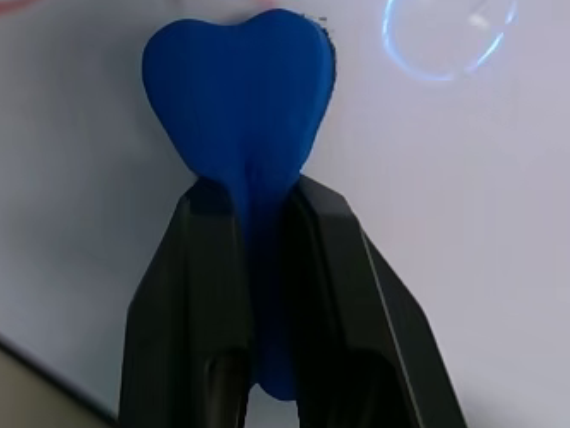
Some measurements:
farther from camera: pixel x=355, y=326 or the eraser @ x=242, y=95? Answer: eraser @ x=242, y=95
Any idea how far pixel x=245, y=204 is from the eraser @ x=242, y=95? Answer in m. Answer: 0.02
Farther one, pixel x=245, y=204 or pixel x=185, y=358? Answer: pixel x=245, y=204
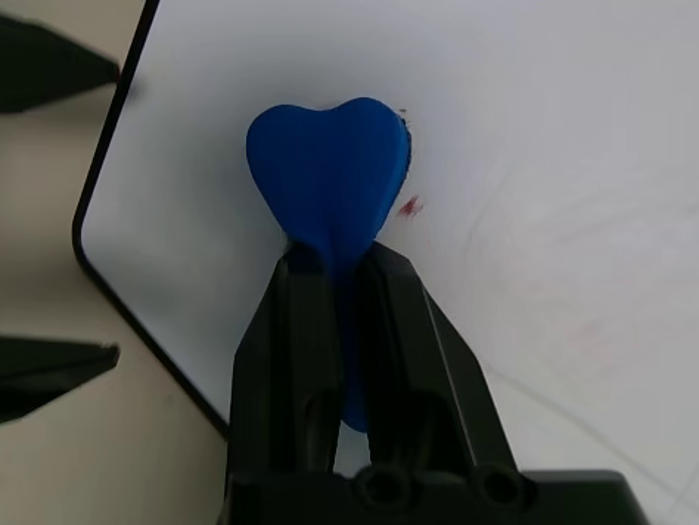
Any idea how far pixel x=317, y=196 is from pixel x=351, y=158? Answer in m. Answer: 0.01
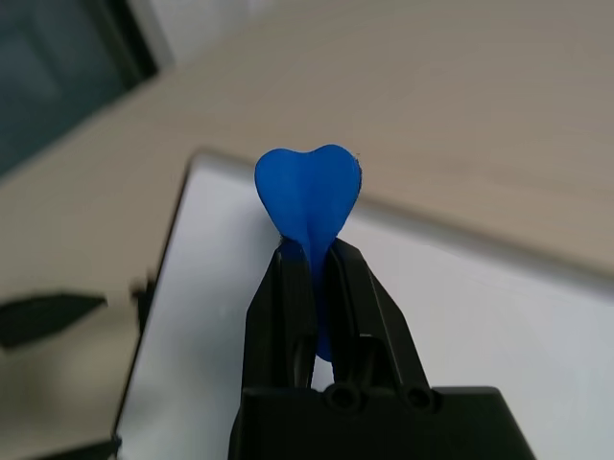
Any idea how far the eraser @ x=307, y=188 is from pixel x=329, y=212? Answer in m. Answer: 0.01
